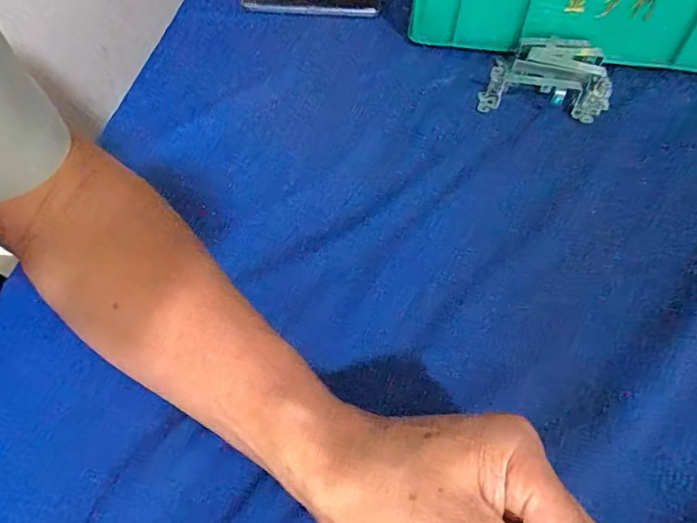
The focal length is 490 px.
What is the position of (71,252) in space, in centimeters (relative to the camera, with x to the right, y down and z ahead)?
(-15.1, -0.5, 26.8)

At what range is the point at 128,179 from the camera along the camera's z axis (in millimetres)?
298

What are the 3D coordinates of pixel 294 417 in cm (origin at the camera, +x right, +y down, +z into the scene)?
(-2.4, 6.9, 21.5)

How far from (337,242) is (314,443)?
540 millimetres

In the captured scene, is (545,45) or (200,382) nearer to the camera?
(200,382)

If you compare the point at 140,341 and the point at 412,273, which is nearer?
the point at 140,341

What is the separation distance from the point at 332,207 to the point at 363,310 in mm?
166

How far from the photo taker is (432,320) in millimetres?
677

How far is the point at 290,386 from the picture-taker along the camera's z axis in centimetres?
22.5

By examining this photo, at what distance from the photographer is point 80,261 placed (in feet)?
0.872

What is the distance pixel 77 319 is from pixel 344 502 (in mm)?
184

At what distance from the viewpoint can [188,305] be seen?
0.831ft

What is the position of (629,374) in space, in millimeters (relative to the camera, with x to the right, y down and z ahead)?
(325, 131, 567)

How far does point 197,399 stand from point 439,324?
47.3 cm

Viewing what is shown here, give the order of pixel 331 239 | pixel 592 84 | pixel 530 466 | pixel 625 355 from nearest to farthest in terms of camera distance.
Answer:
pixel 530 466 → pixel 592 84 → pixel 625 355 → pixel 331 239

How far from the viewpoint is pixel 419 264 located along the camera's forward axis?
26.51 inches

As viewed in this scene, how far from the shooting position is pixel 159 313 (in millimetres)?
253

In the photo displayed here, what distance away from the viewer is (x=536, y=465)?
19.1cm

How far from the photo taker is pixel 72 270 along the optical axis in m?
0.267

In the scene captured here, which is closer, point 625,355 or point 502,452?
point 502,452

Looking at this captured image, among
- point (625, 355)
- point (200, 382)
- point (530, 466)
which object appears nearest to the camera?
point (530, 466)

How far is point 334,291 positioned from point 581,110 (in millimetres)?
420

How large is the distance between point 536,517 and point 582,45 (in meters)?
0.462
